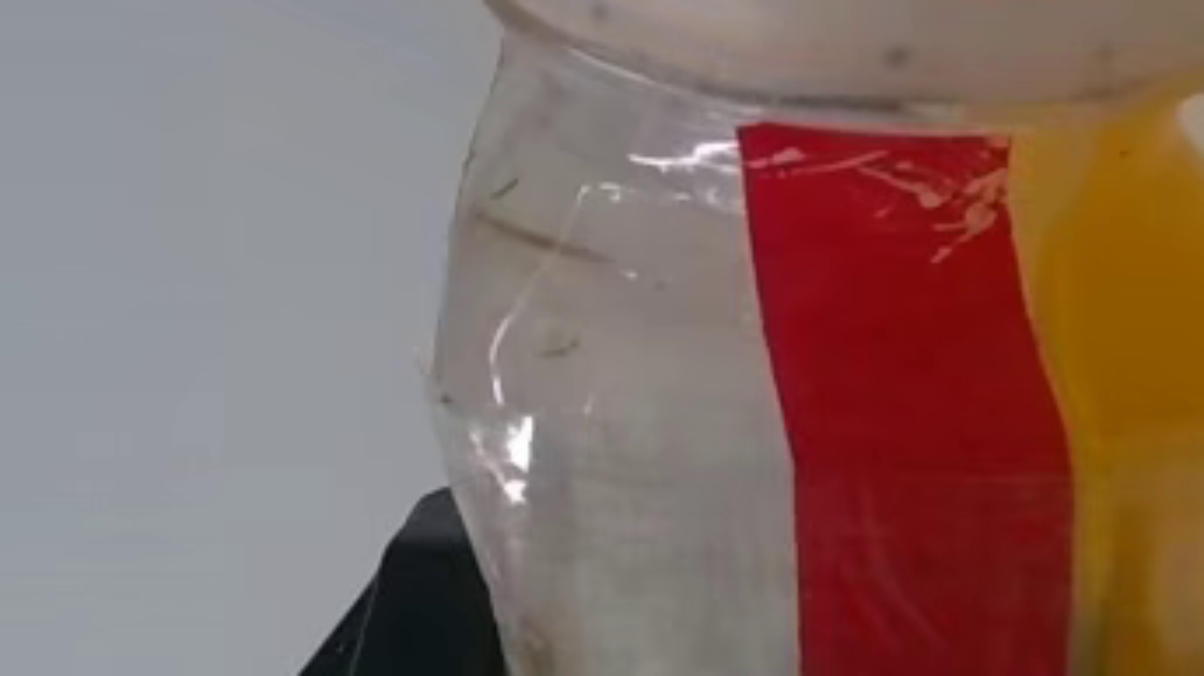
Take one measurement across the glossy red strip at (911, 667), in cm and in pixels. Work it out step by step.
Real size ≈ 1.2 cm
Edge pixels: (804, 672), (1066, 661)
Size in pixels = √((1066 − 804)² + (672 − 661)²) = 262 px
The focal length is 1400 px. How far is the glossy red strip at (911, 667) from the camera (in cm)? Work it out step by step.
Depth = focal length × real size ÷ size in pixels = 1400 × 1.2 ÷ 262 = 6.4 cm
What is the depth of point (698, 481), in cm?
6.3
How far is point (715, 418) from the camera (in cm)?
6.3
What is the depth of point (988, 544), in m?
0.061
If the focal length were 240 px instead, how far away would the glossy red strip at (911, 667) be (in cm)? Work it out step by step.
Depth = focal length × real size ÷ size in pixels = 240 × 1.2 ÷ 262 = 1.1 cm
